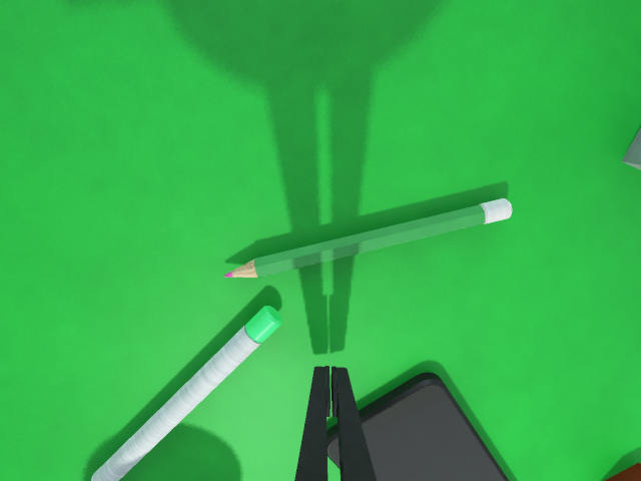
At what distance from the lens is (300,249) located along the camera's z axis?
159 millimetres

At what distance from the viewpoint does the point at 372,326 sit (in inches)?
7.20

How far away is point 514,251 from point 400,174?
67 mm

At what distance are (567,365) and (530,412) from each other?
0.110 feet

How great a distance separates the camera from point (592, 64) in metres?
0.15

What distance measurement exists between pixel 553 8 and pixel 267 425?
0.21 metres

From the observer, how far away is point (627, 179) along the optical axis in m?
0.17

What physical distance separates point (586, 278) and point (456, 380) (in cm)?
8.0

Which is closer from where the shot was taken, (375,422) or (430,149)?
(430,149)

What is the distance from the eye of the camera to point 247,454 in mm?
200

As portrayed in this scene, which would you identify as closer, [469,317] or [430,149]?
[430,149]

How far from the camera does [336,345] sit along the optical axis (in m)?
0.18

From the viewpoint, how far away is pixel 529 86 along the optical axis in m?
0.15

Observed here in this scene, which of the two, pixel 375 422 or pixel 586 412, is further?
pixel 586 412

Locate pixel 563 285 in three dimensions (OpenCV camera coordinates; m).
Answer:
(0.117, 0.021, 0.190)

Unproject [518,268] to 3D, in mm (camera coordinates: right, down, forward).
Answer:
(92, 13, 183)

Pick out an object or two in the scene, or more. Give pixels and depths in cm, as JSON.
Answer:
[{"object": "pencil", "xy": [375, 239], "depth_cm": 15.9}, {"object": "pen", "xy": [190, 394], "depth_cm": 17.0}]

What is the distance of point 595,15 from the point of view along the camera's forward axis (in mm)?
148
